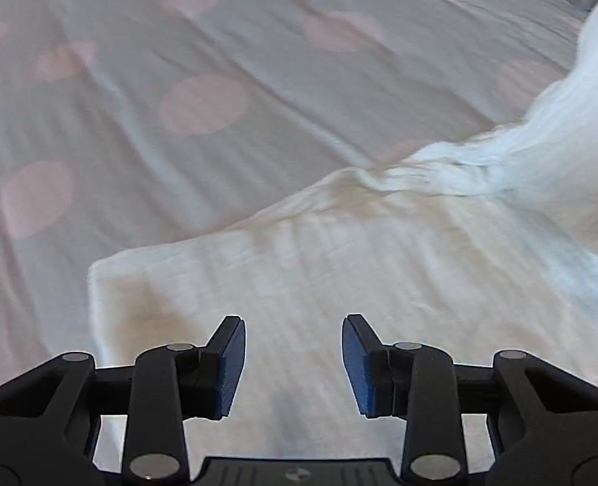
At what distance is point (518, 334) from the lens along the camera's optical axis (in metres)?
0.226

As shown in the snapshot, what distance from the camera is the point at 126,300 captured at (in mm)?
237

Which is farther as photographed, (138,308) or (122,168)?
(122,168)

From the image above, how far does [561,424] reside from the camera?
64 millimetres

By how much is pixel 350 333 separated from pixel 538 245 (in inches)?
6.64

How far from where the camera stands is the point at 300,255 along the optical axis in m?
0.257

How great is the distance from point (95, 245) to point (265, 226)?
115 millimetres

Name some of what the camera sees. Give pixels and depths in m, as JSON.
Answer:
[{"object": "white crinkled garment", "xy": [422, 260], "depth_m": 0.253}]

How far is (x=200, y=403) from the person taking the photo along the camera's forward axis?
104mm

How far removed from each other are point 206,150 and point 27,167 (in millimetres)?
150

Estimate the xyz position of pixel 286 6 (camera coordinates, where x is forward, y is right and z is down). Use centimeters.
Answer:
(42.8, -1.2, -23.2)

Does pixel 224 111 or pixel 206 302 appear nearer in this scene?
pixel 206 302

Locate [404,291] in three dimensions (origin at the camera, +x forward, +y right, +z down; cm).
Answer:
(24.5, 5.5, 2.6)

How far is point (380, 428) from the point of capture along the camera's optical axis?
196 millimetres

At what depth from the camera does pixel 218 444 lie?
0.201m

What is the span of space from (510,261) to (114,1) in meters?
0.493

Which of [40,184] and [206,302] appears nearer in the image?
[206,302]

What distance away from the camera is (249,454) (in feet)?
0.648
